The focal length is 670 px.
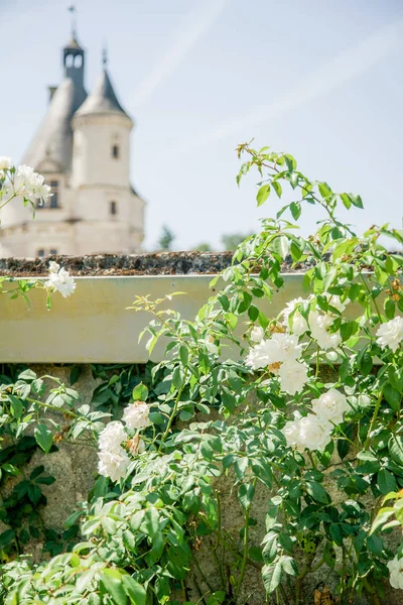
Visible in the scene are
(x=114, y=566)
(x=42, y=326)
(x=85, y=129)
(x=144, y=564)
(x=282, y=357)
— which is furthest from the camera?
(x=85, y=129)

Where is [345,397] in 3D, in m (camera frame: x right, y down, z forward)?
(0.34, 0.22, 1.57)

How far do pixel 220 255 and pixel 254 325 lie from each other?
0.44 meters

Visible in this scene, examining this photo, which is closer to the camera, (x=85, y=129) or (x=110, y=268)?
(x=110, y=268)

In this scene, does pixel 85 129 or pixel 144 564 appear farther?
pixel 85 129

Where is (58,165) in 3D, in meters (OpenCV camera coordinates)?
(-7.94, -7.60, 37.12)

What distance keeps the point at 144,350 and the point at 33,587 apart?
2.65ft

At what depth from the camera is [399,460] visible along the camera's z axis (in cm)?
153

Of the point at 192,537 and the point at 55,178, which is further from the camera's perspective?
the point at 55,178

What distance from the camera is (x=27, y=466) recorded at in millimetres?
2182

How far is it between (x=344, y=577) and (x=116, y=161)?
3629cm

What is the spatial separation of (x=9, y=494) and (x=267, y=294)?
1148 mm

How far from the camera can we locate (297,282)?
1956 millimetres

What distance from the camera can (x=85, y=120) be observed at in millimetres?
36125

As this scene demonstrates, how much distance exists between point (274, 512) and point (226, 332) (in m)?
0.44

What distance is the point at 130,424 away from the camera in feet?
5.33

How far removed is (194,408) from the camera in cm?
208

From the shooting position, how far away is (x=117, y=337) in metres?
2.08

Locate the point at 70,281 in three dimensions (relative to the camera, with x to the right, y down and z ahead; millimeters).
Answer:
(-363, -57, 1841)

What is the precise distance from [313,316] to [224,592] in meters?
0.81

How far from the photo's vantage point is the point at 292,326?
5.34 feet

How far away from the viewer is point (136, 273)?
2.22m

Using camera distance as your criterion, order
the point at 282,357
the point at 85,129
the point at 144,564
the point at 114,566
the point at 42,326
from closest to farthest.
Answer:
the point at 114,566, the point at 282,357, the point at 144,564, the point at 42,326, the point at 85,129
